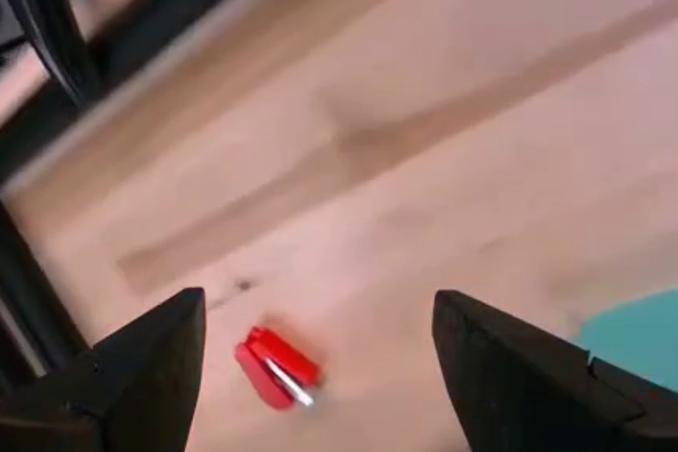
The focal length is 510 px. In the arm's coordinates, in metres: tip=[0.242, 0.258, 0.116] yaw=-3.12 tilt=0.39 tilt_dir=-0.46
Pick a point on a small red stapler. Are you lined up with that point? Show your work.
Small red stapler: pixel (277, 369)
Spot straight below the gripper: (393, 235)
Error right in the image ≈ -0.051 m
Error up in the image ≈ -0.067 m
Image right, in the arm's axes = (cos(yaw), sin(yaw)) = (cos(-3.12), sin(-3.12)) = (-1.000, -0.022)
Image up, in the arm's axes = (-sin(yaw), cos(yaw)) = (0.022, -1.000)
Move = error right × image right + error up × image up = -0.051 × (-1.000, -0.022) + (-0.067) × (0.022, -1.000) = (0.050, 0.068) m
Target = tip + move = (0.242, 0.258) + (0.050, 0.068) = (0.292, 0.326) m
Distance to move = √(0.050² + 0.068²) = 0.084 m
Lined up (within 0.02 m)? 0.084 ≥ 0.02, so no
